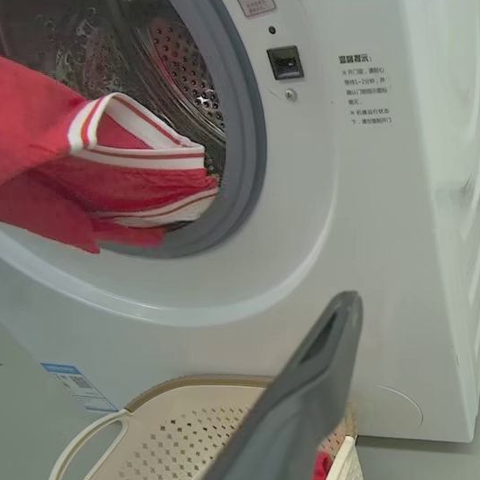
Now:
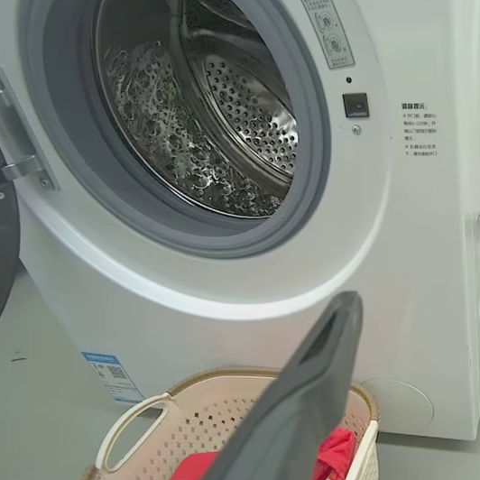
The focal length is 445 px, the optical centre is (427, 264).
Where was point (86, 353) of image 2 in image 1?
[45, 364]
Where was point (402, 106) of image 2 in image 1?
[340, 60]
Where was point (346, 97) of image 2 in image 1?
[272, 53]
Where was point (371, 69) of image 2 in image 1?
[296, 14]
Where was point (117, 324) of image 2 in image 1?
[70, 333]
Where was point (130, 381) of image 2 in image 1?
[96, 390]
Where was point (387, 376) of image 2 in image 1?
[366, 379]
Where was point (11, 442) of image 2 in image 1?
out of view
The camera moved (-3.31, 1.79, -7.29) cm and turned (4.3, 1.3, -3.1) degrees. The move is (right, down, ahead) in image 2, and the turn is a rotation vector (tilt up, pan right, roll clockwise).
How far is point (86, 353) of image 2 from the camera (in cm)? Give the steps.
In image 1: (45, 364)
Lens distortion: too large to triangulate
Estimated depth ≈ 61.2 cm
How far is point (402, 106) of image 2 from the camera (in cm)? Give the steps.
In image 1: (340, 60)
Lens distortion: small
Without the rotation = (340, 60) rotated by (-4.3, -1.3, 3.1) degrees = (342, 94)
Disparity in x = 342 - 402 = -60 px
Pixels from centre = 342 - 427 = -85 px
Depth = (focal length · move right - pixels from centre · move ahead) / disparity = (445 · (-3.31) - (-85) · (-7.29)) / (-60) = (-1472.95 - 619.65) / (-60) = -2092.6 / (-60) = 34.9 cm
